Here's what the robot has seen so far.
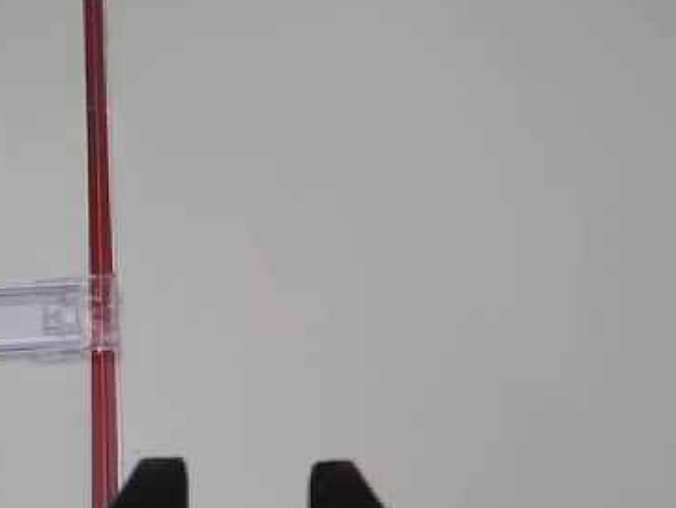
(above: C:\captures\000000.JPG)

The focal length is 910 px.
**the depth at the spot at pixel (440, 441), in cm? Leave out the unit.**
38.6

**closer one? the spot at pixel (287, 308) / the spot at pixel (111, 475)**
spot at pixel (111, 475)

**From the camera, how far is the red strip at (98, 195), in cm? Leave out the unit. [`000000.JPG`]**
43.8

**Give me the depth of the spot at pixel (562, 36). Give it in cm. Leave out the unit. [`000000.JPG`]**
57.0

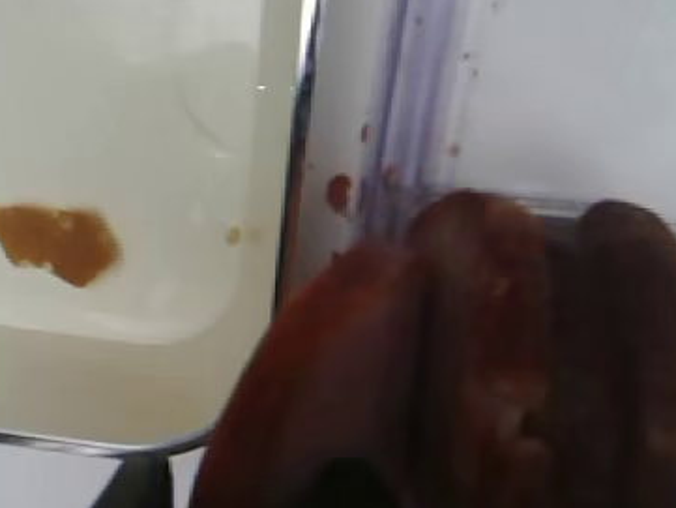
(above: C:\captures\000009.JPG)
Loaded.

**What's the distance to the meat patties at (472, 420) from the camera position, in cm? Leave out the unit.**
11.7

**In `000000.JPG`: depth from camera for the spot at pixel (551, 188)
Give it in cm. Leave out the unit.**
49.0

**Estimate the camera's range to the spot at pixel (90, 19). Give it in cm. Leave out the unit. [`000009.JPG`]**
15.4

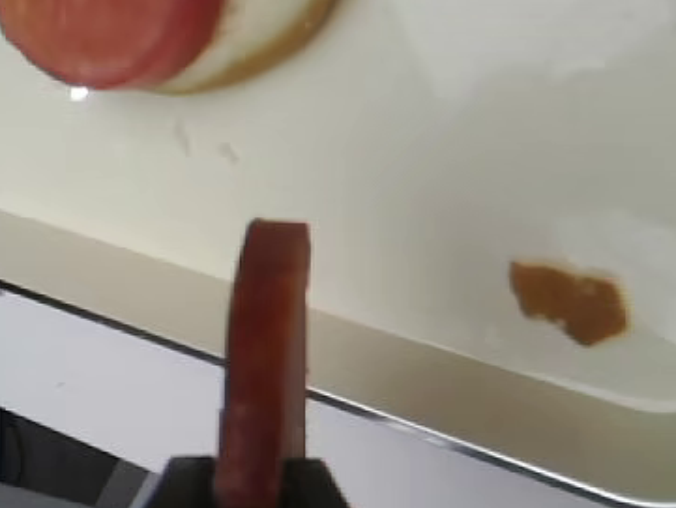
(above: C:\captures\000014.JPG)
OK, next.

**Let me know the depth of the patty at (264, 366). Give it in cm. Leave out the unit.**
10.2

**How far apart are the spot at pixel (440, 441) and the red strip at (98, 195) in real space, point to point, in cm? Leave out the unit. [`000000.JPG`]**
19.9

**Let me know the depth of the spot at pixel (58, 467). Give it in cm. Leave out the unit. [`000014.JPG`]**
129.5

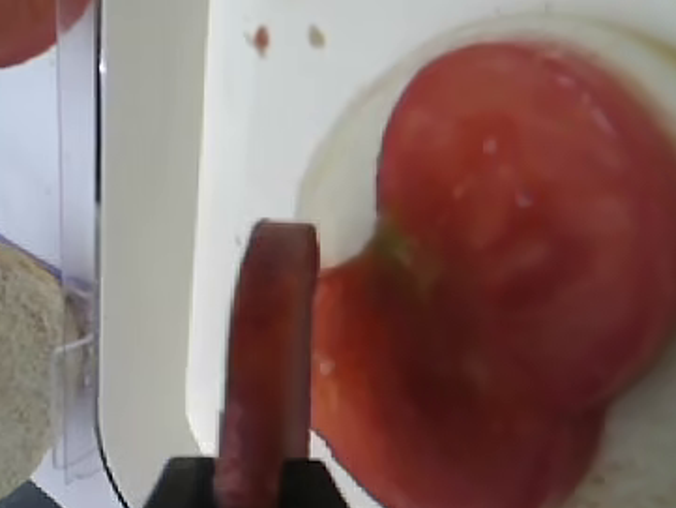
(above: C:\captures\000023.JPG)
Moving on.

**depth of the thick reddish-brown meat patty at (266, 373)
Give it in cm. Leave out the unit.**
10.2

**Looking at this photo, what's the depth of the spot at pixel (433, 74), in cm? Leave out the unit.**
14.7

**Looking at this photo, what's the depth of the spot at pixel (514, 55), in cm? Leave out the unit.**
13.8

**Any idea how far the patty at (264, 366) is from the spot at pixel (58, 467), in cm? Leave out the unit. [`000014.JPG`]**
129.2

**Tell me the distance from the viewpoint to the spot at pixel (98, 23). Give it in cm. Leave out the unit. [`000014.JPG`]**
19.7

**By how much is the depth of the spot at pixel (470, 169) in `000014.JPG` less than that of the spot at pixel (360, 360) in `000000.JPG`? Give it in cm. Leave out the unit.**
19.9

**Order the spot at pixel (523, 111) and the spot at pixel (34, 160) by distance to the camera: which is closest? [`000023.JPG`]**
spot at pixel (523, 111)

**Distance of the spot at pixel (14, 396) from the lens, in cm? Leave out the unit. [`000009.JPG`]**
16.7

